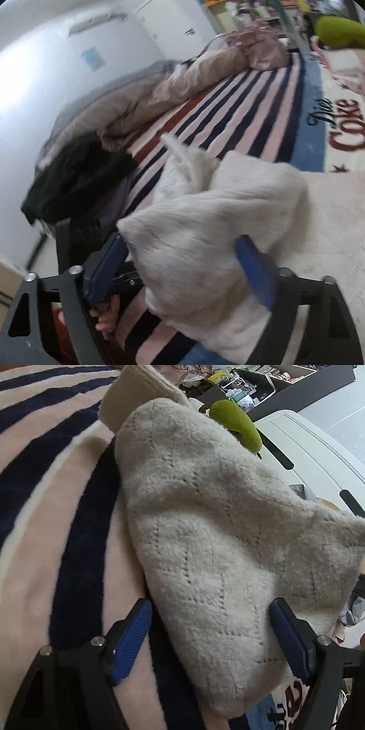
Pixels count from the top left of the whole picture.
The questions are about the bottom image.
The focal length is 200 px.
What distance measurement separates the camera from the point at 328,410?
951mm

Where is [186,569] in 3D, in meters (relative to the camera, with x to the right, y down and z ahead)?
(0.002, 0.012, 0.111)

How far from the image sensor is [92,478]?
0.547ft

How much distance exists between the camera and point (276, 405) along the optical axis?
44.63 inches

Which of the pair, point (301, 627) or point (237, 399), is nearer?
point (301, 627)

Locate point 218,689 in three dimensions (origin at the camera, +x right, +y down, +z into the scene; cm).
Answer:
(1.7, 8.0, 8.9)

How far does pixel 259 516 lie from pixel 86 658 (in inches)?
4.48

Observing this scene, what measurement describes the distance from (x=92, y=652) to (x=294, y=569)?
11.6 centimetres

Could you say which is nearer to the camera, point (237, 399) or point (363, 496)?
point (363, 496)

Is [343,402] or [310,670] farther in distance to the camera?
[343,402]

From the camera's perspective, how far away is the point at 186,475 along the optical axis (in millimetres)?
119

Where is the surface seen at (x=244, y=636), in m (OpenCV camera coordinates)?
(0.032, 0.048, 0.096)

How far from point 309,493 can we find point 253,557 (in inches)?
21.39

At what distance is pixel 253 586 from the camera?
0.353 feet

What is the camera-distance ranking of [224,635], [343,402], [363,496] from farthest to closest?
[343,402] → [363,496] → [224,635]

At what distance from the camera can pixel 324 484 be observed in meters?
0.747

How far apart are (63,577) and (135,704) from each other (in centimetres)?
8.2

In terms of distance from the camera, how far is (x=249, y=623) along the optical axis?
0.099m

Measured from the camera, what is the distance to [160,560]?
0.383 ft

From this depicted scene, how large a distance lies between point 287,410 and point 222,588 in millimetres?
1741

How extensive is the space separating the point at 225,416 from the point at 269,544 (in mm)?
925

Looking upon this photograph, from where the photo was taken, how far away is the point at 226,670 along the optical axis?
0.296ft

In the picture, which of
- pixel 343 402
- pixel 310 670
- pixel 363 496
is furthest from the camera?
pixel 343 402
